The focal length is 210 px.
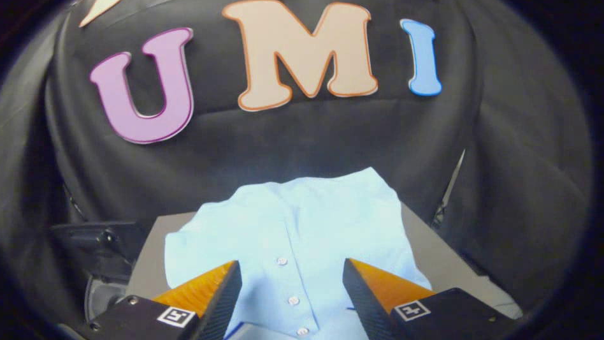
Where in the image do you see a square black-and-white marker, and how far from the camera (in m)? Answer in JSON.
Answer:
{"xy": [176, 317], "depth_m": 0.053}

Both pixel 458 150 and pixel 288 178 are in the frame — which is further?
pixel 458 150

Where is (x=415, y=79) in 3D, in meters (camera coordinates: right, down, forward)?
(0.325, -0.299, 0.478)

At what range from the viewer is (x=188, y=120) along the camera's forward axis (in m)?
0.403

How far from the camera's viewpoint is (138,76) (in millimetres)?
312

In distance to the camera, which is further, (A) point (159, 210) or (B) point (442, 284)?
(A) point (159, 210)

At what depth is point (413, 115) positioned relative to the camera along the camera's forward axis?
1.750 feet

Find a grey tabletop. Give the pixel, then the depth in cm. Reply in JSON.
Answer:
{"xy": [441, 248], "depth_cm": 18.0}

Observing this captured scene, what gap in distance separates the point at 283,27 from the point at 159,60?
27.2cm

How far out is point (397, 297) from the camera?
3.21 inches

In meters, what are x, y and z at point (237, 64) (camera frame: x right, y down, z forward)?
(-0.126, -0.249, 0.359)

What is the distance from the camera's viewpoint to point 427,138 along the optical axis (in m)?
0.587

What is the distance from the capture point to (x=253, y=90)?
1.294 feet

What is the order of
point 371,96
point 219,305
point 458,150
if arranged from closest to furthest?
1. point 219,305
2. point 371,96
3. point 458,150

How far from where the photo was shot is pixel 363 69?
0.426m

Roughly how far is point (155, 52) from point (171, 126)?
0.210 meters

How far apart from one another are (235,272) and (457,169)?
3.594ft

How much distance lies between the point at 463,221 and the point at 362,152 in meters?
0.811

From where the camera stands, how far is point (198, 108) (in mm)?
395

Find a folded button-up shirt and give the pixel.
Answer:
(288,242)
